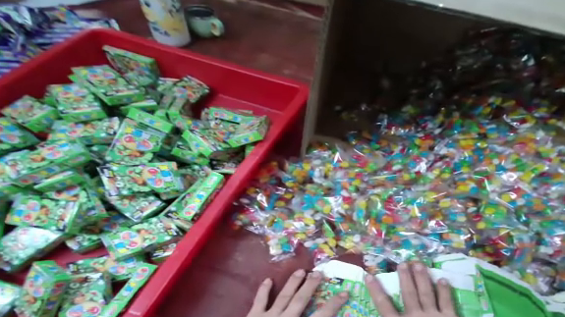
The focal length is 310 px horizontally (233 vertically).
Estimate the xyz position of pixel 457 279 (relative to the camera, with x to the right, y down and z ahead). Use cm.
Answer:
(20.7, 18.4, 30.9)

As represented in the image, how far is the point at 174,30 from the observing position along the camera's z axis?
57.8 cm

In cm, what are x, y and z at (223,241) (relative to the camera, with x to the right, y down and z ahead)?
(-7.3, 13.2, 36.9)

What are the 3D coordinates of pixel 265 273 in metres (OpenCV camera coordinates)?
(-0.022, 0.180, 0.342)

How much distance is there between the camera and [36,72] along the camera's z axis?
0.466 m

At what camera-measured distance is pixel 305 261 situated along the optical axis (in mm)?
356

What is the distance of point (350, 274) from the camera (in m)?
0.340

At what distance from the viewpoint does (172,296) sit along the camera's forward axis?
31.7cm

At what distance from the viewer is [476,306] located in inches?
10.82

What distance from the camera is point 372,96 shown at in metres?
0.558

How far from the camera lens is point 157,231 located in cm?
34.1

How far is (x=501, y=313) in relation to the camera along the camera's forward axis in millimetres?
264
